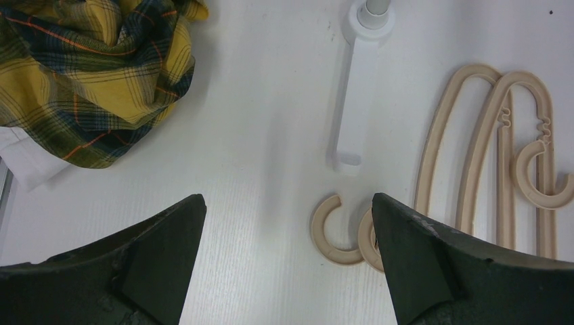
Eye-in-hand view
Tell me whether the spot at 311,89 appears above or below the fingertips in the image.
In the image, the spot at 311,89 is above the fingertips.

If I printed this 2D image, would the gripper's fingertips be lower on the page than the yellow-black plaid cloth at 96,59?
Yes.

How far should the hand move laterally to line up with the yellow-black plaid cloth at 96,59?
In the left-right direction, the yellow-black plaid cloth at 96,59 is displaced from the claw by 6.2 in left.

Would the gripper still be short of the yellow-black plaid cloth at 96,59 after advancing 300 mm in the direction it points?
No

